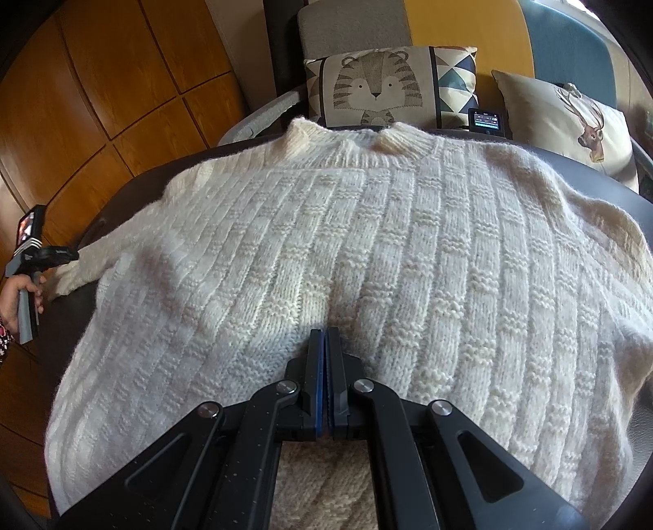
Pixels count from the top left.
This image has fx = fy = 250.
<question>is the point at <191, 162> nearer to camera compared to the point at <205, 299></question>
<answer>No</answer>
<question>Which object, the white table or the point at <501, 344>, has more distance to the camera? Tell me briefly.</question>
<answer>I can't tell, because I don't see any white table.</answer>
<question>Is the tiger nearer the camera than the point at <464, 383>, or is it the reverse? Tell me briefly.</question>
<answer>Looks like the point at <464, 383>.</answer>
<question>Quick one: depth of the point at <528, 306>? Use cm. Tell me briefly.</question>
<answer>Close to 10.3 centimeters.</answer>
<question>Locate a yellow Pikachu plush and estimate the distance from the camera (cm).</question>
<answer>I can't answer that: there isn't a yellow Pikachu plush in the photo.</answer>
